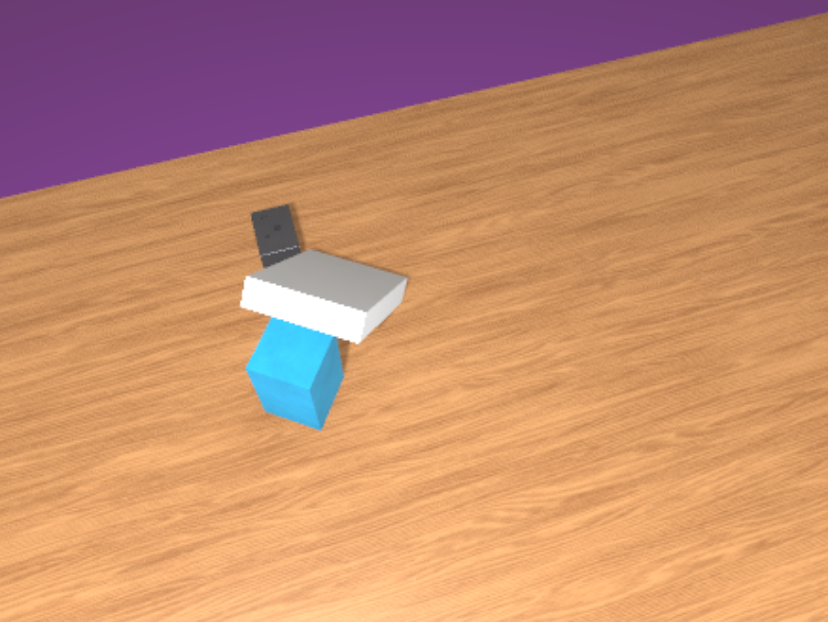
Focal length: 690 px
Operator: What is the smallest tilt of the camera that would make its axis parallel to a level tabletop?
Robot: 61°.
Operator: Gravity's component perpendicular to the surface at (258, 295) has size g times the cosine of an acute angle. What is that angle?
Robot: 45°.
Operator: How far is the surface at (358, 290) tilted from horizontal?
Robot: 45°.
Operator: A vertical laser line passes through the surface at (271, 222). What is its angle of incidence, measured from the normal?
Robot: 1°.
